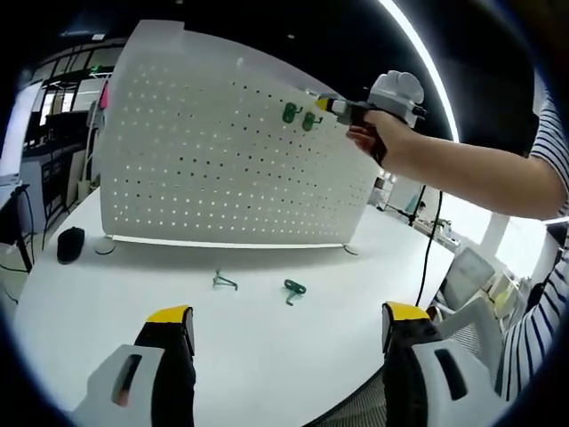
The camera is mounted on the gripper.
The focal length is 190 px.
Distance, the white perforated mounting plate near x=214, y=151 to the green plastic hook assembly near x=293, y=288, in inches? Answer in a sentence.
It's about 11.5 in.
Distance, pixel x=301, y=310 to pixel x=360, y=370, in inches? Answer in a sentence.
It's about 5.9 in.
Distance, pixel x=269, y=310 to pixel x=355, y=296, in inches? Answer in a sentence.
It's about 8.1 in.
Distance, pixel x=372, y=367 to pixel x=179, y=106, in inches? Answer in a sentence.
It's about 20.7 in.
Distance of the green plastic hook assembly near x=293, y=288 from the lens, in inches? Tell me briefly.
Depth: 13.3 in.
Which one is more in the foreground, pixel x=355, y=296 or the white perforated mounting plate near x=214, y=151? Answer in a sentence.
Pretty sure it's the white perforated mounting plate near x=214, y=151.
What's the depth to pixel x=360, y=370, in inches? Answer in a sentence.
The depth is 7.7 in.
